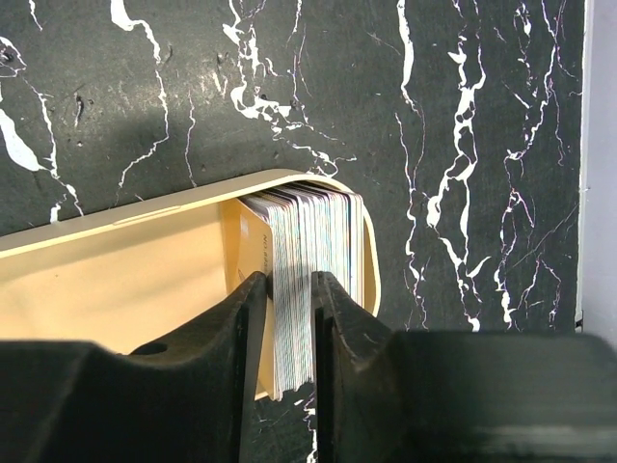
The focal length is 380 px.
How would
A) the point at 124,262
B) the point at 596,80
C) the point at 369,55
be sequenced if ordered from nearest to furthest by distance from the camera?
1. the point at 124,262
2. the point at 369,55
3. the point at 596,80

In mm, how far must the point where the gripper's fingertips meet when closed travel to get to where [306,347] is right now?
35

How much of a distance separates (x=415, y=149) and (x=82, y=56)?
0.588 feet

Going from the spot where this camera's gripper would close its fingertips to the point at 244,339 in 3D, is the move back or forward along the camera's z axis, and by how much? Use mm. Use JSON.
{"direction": "back", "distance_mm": 51}

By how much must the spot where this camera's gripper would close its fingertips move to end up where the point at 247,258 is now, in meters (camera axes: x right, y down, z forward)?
(-0.020, -0.006, 0.023)

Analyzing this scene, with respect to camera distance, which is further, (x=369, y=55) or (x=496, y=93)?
(x=496, y=93)

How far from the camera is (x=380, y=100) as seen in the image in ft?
0.71

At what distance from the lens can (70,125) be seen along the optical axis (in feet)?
0.54

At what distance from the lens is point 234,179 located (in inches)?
7.32

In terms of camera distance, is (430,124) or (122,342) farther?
(430,124)

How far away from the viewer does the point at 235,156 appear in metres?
0.19

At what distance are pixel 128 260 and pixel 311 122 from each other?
117mm

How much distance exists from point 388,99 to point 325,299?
0.15m

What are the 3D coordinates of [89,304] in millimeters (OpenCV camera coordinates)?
(-106, 33, 181)

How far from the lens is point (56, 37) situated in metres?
0.15

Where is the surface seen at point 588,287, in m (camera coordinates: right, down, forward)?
(0.251, 0.047, 0.337)

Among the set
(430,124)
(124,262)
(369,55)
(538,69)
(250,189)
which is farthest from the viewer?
(538,69)

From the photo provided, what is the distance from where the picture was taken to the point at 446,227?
10.12 inches

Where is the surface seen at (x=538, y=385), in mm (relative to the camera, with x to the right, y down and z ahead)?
(19, 13, 31)

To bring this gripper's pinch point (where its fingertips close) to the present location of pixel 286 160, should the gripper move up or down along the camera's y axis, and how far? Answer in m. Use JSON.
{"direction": "up", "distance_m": 0.057}

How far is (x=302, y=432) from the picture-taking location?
255 millimetres

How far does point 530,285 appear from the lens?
0.31 m

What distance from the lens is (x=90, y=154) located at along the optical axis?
169mm

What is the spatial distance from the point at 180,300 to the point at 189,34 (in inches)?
5.12

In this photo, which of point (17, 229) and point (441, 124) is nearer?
point (17, 229)

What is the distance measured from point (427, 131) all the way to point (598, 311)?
0.27 meters

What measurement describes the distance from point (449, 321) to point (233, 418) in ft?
0.76
